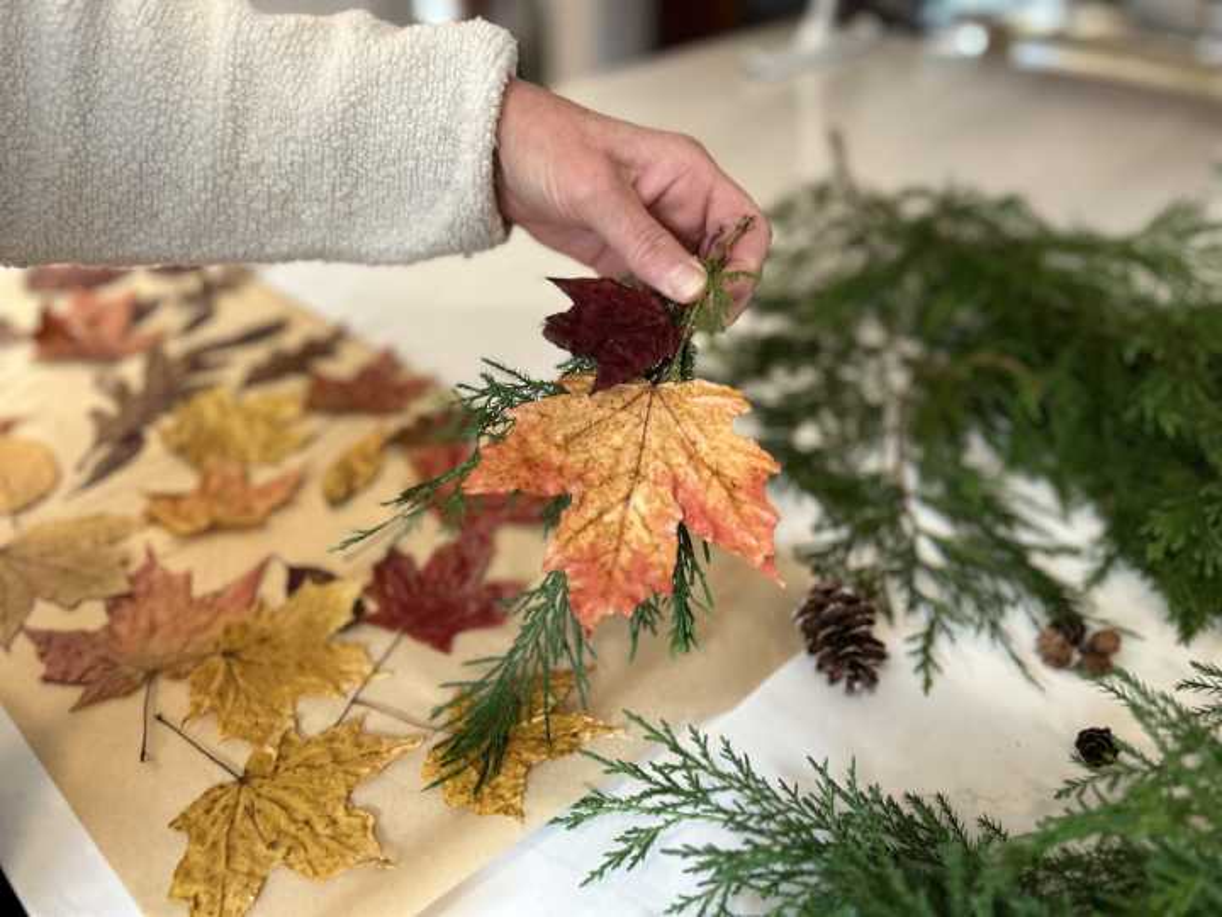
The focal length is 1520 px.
The scene depth at the pine cone on paper seen at column 842, row 635 is 24.5 inches.
Relative to the camera, the red maple leaf seen at column 440, row 591 sits at a depth of 26.4 inches.
The orange maple leaf seen at column 637, row 484 lies at a distance from the red maple leaf seen at column 440, row 591 of about 6.7 inches.
Of the spot at column 790, row 467 and the spot at column 515, row 714, the camera is farther from the spot at column 790, row 467.
The depth of the orange maple leaf seen at column 637, row 484 is 21.0 inches.
A string stretched from the spot at column 515, row 714 to the pine cone on paper seen at column 842, row 635 would measure 5.5 inches.
The range from the camera to the spot at column 1112, row 714 is 24.4 inches.
